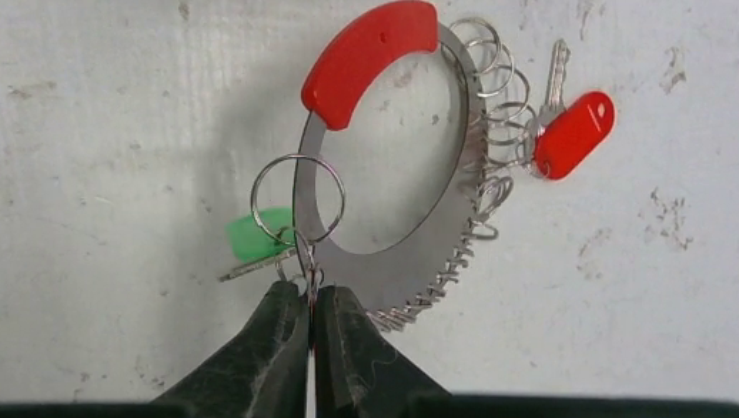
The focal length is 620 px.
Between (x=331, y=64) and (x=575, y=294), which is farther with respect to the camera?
(x=575, y=294)

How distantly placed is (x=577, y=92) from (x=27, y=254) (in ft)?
0.746

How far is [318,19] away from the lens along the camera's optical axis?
0.740ft

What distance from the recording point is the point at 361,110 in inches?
9.28

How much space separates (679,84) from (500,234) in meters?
0.118

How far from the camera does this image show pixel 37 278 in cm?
19.5

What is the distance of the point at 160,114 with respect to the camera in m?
0.206

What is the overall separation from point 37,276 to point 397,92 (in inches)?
5.69

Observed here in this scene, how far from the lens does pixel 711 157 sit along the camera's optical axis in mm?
315

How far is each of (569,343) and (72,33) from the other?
0.793 ft

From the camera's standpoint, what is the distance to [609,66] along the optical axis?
283mm

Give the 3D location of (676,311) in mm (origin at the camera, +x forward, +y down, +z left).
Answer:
(317, 51, -151)

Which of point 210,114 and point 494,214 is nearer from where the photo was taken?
point 210,114

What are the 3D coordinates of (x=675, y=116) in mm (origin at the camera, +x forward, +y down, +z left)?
(302, -43, -143)

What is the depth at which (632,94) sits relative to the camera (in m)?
0.290

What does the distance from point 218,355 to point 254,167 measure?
0.132 m

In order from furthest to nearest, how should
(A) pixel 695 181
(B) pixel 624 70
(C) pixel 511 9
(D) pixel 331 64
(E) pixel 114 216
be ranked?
(A) pixel 695 181 > (B) pixel 624 70 > (C) pixel 511 9 > (E) pixel 114 216 > (D) pixel 331 64

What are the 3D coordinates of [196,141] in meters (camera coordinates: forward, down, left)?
(0.212, -0.023, 0.060)

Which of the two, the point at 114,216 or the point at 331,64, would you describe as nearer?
the point at 331,64

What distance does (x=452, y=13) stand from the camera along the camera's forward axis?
0.248m

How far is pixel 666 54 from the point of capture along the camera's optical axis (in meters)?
0.295

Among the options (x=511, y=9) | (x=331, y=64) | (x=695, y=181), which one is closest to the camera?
(x=331, y=64)

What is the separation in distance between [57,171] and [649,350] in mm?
278
